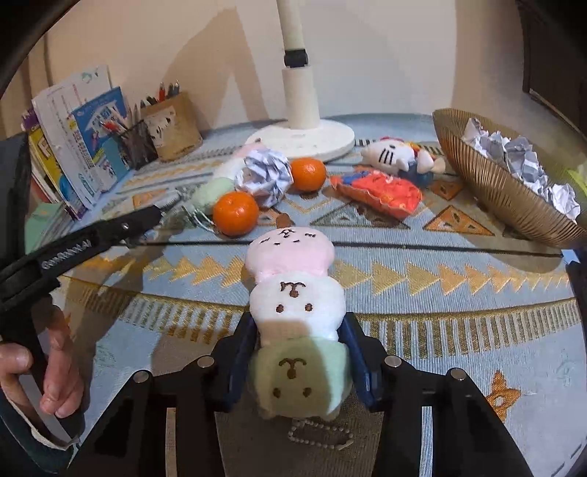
Q1. Does the point at column 194, row 318 fall at a range of less than 9 cm from the camera?
(1) Yes (2) No
A1. (2)

Q2. What distance separates the point at column 223, row 371 from the camera?
(1) 7.2 cm (2) 22.2 cm (3) 12.7 cm (4) 39.0 cm
A2. (1)

Q3. Camera distance of the point at column 179, row 401?
(1) 22.3 cm (2) 11.0 cm (3) 5.4 cm (4) 2.6 cm
A3. (3)

Q4. What's the range from the camera to the point at column 174, row 90?
(1) 26.3 cm (2) 50.1 cm (3) 95.4 cm (4) 13.8 cm
A4. (1)

Q5. Which has more distance from the camera: the point at column 119, row 284 or the point at column 376, row 109?
(1) the point at column 376, row 109 (2) the point at column 119, row 284
A5. (1)

